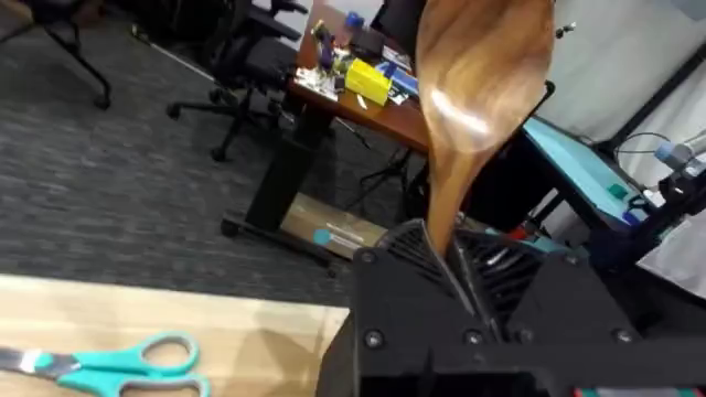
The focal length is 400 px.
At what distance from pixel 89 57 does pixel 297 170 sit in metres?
1.773

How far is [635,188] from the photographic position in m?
2.238

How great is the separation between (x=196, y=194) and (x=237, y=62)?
0.682 metres

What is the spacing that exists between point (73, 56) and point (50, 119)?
1.534 feet

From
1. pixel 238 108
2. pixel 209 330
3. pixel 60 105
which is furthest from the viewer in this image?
pixel 238 108

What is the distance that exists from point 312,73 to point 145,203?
963mm

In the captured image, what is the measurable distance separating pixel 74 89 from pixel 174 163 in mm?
698

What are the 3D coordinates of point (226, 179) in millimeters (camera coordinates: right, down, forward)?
(-669, -127, 2182)

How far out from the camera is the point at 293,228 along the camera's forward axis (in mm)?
2009

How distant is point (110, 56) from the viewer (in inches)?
101.40

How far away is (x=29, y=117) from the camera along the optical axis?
183.5 centimetres

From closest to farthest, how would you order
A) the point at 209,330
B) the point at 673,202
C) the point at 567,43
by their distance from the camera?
the point at 209,330 < the point at 673,202 < the point at 567,43

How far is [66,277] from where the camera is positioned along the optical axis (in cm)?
134.3

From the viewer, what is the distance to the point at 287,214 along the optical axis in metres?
1.970

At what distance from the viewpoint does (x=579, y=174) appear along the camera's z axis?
72.67 inches

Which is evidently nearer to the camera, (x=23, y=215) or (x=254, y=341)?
(x=254, y=341)

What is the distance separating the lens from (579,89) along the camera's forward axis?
109.69 inches

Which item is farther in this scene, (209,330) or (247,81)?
(247,81)

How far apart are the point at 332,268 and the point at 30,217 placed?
1.231 m

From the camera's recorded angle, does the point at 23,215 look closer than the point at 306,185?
Yes

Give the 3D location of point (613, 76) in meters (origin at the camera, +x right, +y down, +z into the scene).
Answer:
(1.786, -0.852, 2.715)

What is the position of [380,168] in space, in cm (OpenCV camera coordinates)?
(24.4, -27.9, 325.0)

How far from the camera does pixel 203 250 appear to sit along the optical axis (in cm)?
171.5
